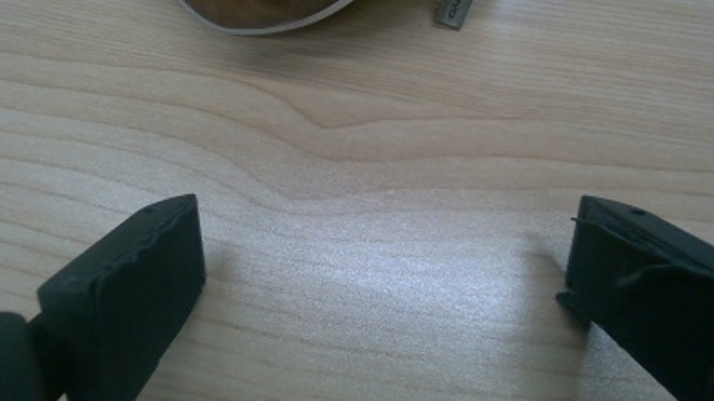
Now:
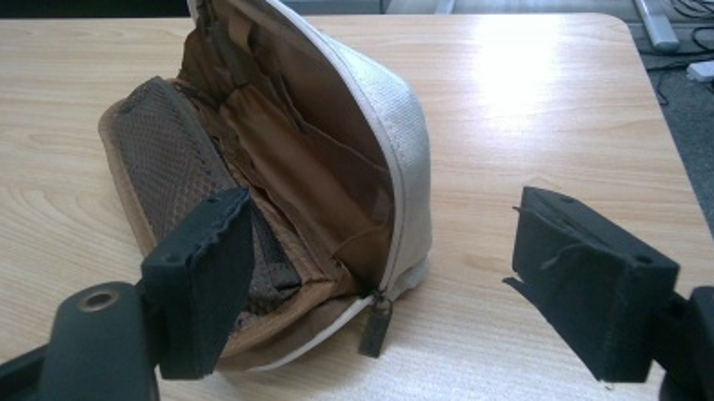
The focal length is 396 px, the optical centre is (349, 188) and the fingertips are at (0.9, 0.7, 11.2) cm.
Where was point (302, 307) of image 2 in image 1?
out of view
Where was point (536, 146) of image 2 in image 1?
out of view
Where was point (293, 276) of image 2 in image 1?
out of view
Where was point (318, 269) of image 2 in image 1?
out of view
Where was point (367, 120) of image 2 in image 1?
out of view
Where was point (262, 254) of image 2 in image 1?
out of view
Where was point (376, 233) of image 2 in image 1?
out of view
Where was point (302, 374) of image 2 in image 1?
[360, 46]
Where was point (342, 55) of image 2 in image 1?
out of view
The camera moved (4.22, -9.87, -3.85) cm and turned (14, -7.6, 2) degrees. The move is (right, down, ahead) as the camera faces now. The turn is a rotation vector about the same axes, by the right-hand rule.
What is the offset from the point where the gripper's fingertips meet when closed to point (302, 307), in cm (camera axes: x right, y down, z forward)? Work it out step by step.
Same point in image 1: out of view, so can't triangulate
Depth by eye ≈ 15.2 cm
Right of the camera = (x - centre x) * depth / focal length = (302 - 349) * 15.2 / 396 = -1.8 cm
Down from the camera = (y - centre y) * depth / focal length = (307 - 188) * 15.2 / 396 = 4.6 cm
Offset = (right, down, depth) - fingertips = (-1.8, 4.6, 15.2) - (0.9, 0.7, 11.2) = (-2.7, 3.9, 4.0) cm
Between the fingers? no
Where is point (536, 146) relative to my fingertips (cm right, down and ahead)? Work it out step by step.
Same point in image 1: out of view, so can't triangulate
Depth by eye ≈ 25.1 cm
Right of the camera = (x - centre x) * depth / focal length = (536 - 349) * 25.1 / 396 = 11.9 cm
Down from the camera = (y - centre y) * depth / focal length = (146 - 188) * 25.1 / 396 = -2.7 cm
Offset = (right, down, depth) - fingertips = (11.9, -2.7, 25.1) - (0.9, 0.7, 11.2) = (11.0, -3.4, 13.9) cm
Between the fingers? no
